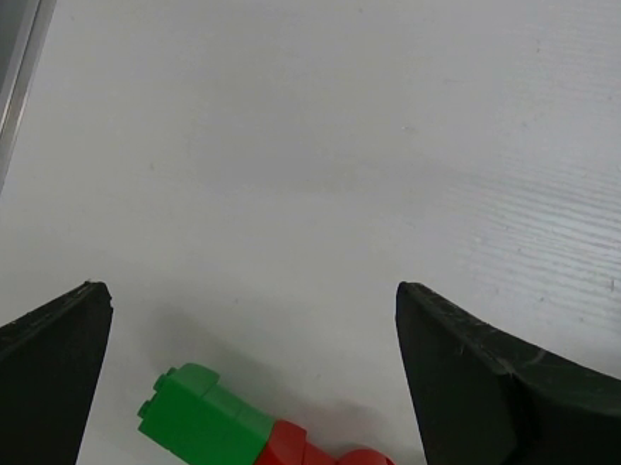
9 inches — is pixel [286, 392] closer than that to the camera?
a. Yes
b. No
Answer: b
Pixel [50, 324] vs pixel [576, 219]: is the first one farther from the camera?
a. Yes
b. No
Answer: b
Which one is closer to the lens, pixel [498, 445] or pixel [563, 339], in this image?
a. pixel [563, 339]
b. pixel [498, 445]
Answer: b
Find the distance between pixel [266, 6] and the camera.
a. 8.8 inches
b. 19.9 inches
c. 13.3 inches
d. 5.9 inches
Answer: c
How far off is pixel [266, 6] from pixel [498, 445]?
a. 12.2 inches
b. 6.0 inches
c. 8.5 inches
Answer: a
